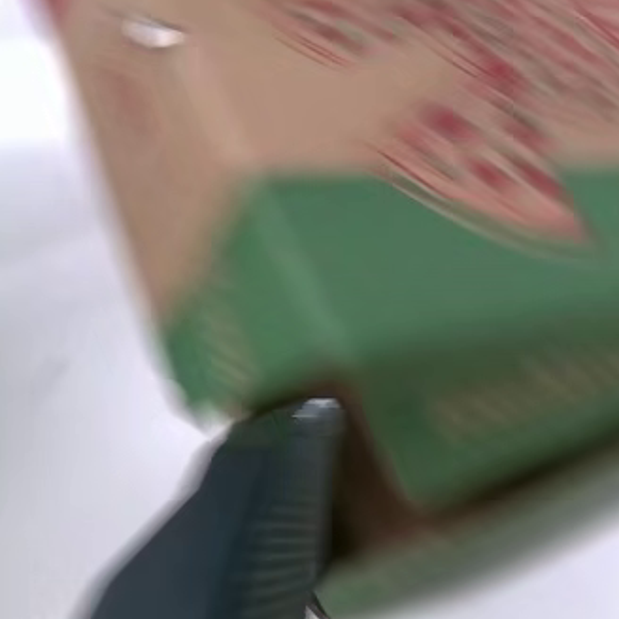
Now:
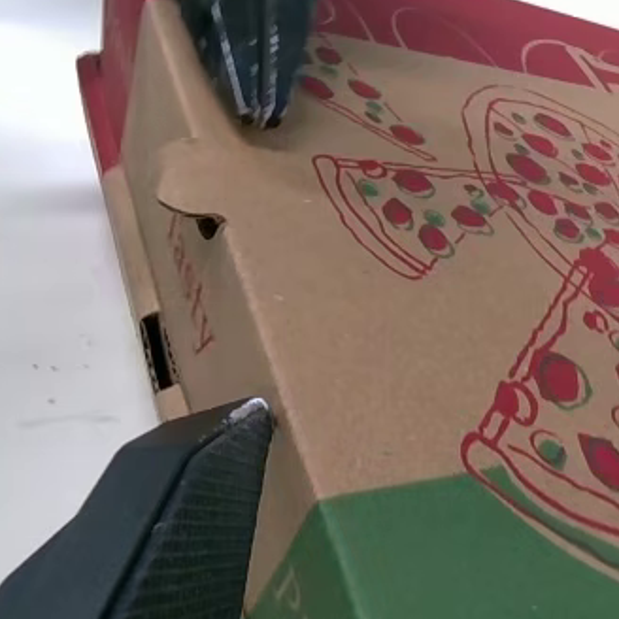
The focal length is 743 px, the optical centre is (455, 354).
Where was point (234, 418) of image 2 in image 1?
on the gripper
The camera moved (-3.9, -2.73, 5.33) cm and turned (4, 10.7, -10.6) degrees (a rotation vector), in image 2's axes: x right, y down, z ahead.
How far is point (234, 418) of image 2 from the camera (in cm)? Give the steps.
Match in image 1: it moves with the camera, so can't triangulate
Estimated depth ≈ 8.6 cm
